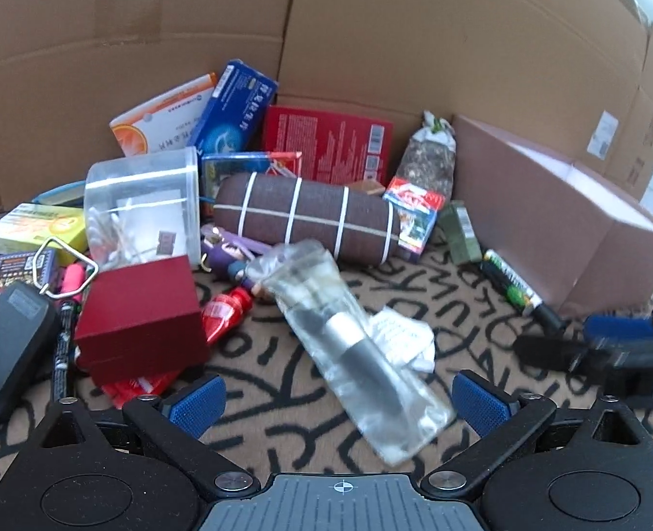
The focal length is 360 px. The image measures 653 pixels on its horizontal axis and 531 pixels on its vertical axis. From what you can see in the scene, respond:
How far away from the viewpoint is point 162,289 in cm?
19.1

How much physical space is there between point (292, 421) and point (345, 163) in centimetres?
27.9

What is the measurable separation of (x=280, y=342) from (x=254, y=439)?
73 millimetres

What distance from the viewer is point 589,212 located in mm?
254

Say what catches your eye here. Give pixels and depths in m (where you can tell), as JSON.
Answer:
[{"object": "red box", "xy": [141, 318], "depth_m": 0.164}, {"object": "silver-black cylinder", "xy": [352, 339], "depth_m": 0.206}, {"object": "brown striped roll", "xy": [302, 216], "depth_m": 0.291}, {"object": "clear tub", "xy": [141, 206]}, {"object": "black key fob", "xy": [5, 347]}]

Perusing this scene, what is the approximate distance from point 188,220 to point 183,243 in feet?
0.06

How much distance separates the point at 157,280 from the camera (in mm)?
199

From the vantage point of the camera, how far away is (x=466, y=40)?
0.37m

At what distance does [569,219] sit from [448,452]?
0.24m

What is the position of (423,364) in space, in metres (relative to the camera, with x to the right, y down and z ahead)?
(0.063, 0.064, 0.225)

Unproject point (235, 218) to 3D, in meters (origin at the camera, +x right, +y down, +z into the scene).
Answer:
(-0.075, -0.039, 0.293)

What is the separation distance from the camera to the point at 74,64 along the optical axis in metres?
0.26

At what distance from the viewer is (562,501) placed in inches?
1.68

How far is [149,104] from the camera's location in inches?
11.99

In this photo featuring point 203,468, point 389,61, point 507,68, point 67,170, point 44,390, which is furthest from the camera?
point 507,68

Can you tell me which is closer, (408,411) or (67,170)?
(408,411)

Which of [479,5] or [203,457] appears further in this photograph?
[479,5]

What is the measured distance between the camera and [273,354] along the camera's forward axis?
219 millimetres
